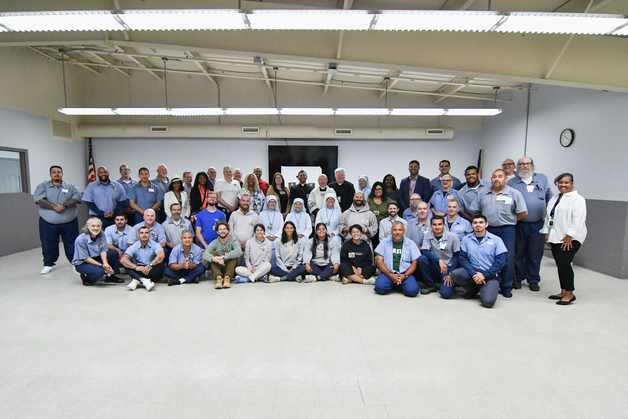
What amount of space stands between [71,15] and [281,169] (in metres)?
6.51

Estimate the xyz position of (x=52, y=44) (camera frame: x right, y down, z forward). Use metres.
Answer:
(-3.51, -2.22, 4.02)

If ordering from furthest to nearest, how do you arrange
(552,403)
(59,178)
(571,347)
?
(59,178) > (571,347) > (552,403)

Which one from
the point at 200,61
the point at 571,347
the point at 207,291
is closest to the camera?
the point at 571,347

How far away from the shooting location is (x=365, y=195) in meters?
6.27

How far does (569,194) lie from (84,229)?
662 centimetres

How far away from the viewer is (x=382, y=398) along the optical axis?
199 centimetres

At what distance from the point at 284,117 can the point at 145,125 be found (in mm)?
4056

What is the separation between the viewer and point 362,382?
7.07 ft

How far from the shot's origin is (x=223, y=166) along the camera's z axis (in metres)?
9.34

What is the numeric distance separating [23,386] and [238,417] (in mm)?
1645

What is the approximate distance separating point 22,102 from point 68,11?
5.63 m

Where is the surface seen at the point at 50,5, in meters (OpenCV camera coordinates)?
(-3.17, -2.45, 3.59)

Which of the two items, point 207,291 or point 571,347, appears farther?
point 207,291

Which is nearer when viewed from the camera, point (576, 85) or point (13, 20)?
point (13, 20)

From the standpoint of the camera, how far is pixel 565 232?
3617 mm

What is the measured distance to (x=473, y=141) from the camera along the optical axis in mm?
9438

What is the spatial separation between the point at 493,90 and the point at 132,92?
408 inches

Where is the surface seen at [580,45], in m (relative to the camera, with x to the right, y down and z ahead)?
(3.72, -2.29, 4.17)

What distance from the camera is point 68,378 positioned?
7.29ft

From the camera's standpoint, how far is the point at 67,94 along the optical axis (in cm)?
816

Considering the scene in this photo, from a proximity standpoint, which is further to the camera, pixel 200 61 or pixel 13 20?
pixel 200 61

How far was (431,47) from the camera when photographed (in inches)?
159
